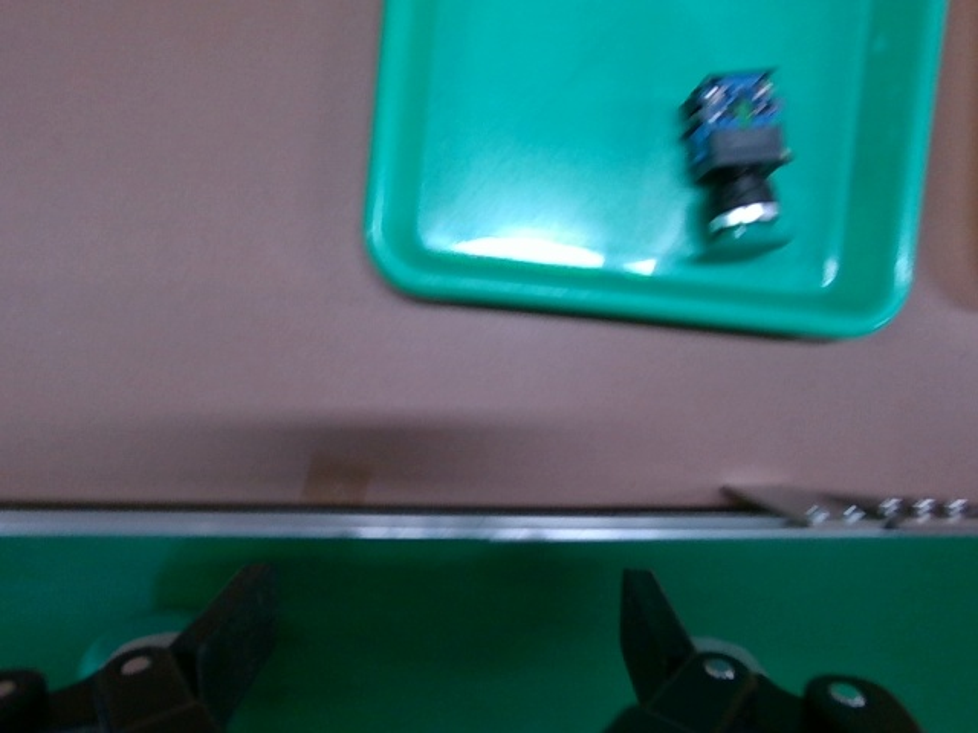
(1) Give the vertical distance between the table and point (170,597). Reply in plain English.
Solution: Its height is 6.8 centimetres.
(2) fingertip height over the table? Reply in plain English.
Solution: The drop is 12.2 centimetres.
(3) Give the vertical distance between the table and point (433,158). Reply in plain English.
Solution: It's 0.0 centimetres up.
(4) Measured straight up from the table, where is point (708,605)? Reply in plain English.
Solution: It's 6.9 centimetres up.
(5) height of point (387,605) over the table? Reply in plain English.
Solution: It's 6.8 centimetres up.
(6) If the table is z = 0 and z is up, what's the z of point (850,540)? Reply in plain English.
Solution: It's 6.9 centimetres up.
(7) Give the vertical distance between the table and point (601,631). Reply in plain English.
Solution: Its height is 6.9 centimetres.
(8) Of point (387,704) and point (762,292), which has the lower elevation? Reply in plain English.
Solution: It's point (762,292).
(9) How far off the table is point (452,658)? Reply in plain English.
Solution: Its height is 6.9 centimetres.
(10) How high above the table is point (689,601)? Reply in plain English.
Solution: Its height is 6.9 centimetres.
